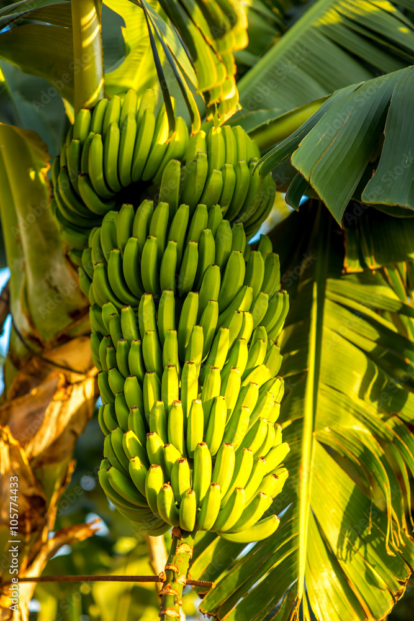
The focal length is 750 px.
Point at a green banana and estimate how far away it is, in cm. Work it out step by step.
Location: (157, 145)
Opposite edges: (147, 180), (164, 104)
Apparent size = sqrt((164 - 147)**2 + (180 - 104)**2) = 78 px
Physical size ~ 15.7 cm
Depth = focal length * physical size / apparent size = 750 * 15.7 / 78 = 151.0 cm
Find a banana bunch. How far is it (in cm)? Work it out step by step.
Location: (186, 369)
Opposite edges: (166, 202), (208, 528)
Apparent size = sqrt((208 - 166)**2 + (528 - 202)**2) = 329 px
Physical size ~ 56.7 cm
Depth = focal length * physical size / apparent size = 750 * 56.7 / 329 = 129.3 cm
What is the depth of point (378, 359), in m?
1.712
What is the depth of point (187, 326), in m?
1.319
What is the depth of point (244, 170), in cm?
150.5
